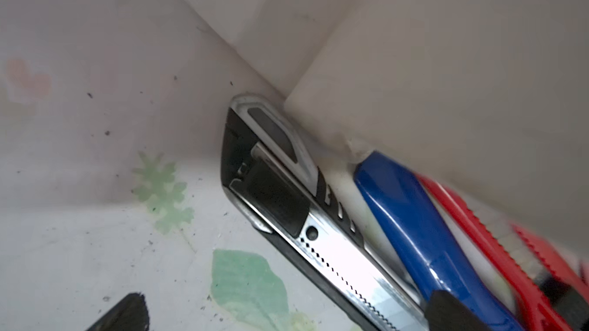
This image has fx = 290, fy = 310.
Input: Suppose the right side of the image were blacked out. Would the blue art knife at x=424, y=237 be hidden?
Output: yes
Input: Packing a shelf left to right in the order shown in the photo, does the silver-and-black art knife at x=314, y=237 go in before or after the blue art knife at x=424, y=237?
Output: before
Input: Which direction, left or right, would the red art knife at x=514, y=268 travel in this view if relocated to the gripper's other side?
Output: left
